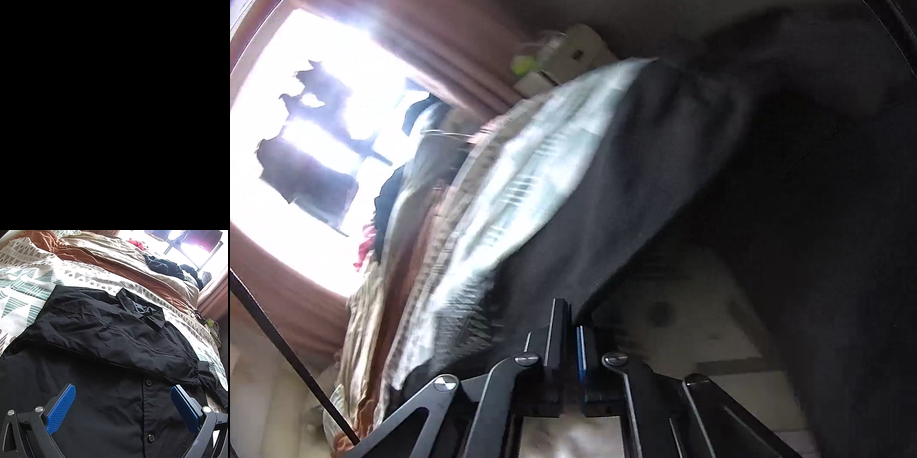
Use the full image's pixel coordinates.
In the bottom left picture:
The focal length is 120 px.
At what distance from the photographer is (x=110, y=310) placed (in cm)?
25.0

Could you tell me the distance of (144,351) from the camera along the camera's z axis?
9.39 inches

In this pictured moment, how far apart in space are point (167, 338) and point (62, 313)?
29.8 cm

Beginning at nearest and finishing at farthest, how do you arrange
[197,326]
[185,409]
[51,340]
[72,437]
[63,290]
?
1. [185,409]
2. [72,437]
3. [51,340]
4. [63,290]
5. [197,326]

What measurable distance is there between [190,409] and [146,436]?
0.112 metres

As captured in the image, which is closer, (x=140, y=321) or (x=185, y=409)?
(x=185, y=409)

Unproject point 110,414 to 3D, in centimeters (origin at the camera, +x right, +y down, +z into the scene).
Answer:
(-0.7, 9.7, 14.0)

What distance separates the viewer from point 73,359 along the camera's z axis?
0.167m

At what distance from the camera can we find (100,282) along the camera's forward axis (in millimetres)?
395

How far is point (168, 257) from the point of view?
4.772ft

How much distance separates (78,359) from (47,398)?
0.075m

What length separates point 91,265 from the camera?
1.412ft

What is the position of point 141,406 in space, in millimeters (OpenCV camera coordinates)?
(43, 100, 165)

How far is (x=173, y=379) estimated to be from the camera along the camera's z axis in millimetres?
216

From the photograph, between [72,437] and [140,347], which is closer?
[72,437]

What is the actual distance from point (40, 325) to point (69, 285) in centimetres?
20.1

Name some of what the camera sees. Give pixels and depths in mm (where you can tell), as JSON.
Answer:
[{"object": "black shirt", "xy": [103, 347], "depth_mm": 187}, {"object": "patterned bedsheet", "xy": [9, 286]}, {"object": "patterned bedspread", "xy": [19, 280]}]

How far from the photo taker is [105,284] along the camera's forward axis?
0.394 metres
